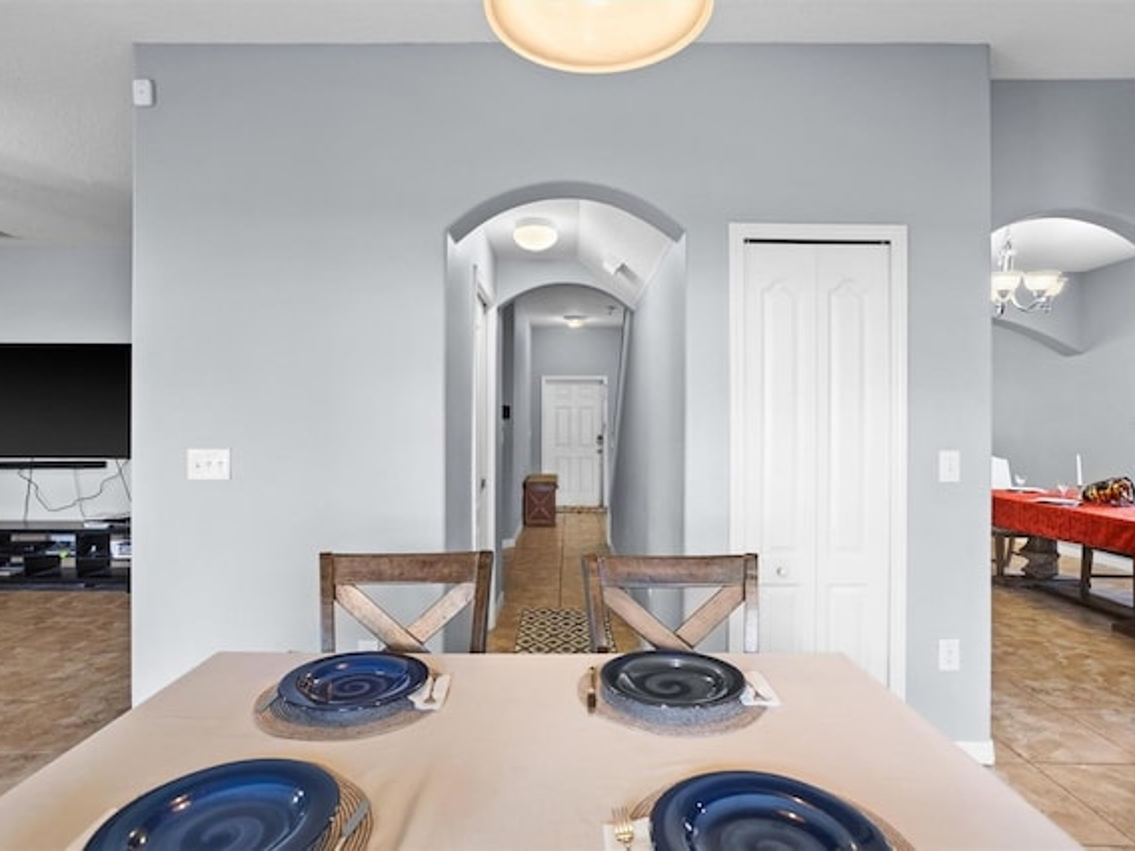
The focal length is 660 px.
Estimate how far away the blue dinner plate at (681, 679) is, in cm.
126.0
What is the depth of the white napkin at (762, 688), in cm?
120.9
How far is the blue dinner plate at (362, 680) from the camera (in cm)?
124.7
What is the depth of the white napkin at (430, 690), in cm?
120.4
